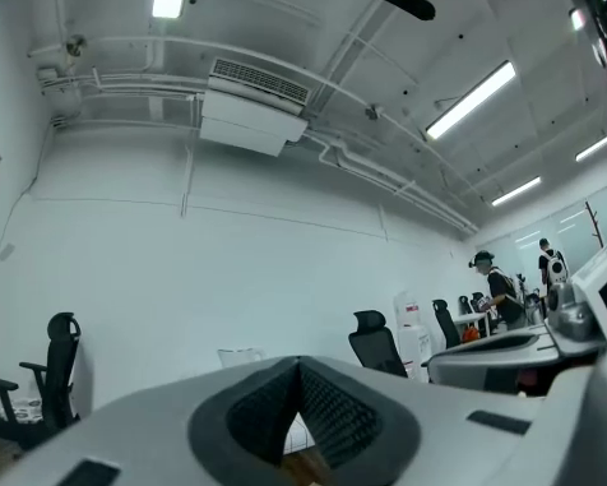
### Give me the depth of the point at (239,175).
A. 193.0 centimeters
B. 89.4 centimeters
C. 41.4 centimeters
A

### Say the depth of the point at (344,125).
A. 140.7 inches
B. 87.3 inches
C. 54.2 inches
B

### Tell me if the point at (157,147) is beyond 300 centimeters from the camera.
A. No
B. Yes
A

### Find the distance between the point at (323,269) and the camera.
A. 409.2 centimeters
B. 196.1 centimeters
B

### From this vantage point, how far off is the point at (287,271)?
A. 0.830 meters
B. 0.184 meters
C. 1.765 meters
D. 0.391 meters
C

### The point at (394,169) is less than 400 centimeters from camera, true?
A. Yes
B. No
A

